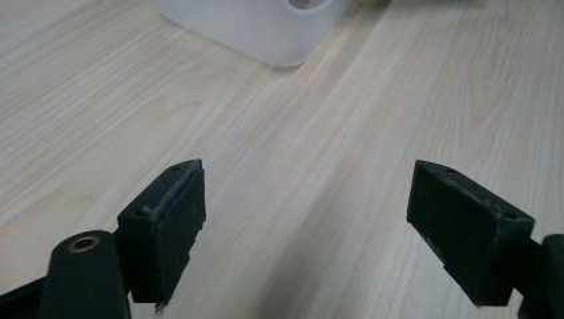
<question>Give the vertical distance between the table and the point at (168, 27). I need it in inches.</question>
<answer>0.0 inches</answer>
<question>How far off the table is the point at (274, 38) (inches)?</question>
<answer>1.2 inches</answer>
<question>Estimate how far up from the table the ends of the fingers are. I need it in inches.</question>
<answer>1.9 inches</answer>
